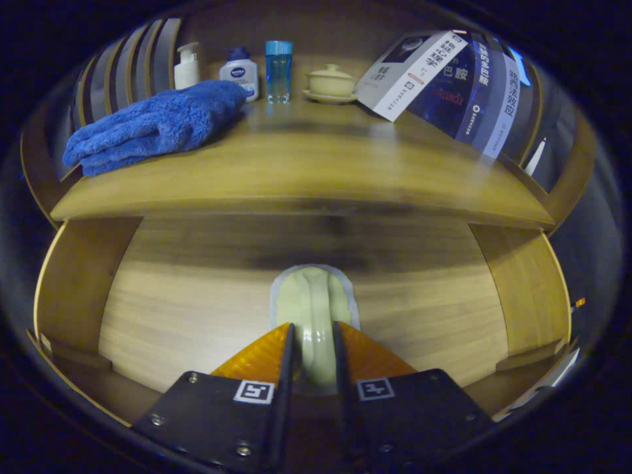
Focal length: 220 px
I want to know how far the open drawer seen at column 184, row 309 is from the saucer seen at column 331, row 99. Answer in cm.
35 cm.
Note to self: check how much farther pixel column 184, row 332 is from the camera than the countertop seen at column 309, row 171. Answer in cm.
4 cm.
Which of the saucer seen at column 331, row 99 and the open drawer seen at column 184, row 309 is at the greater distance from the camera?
The saucer.
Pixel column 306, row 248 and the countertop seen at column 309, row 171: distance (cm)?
12 cm.
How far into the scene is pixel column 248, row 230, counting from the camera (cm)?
24 cm.
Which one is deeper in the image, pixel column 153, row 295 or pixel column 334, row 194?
Pixel column 153, row 295.
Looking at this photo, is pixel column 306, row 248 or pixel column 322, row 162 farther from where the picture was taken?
Pixel column 306, row 248.
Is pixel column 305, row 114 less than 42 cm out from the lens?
Yep.
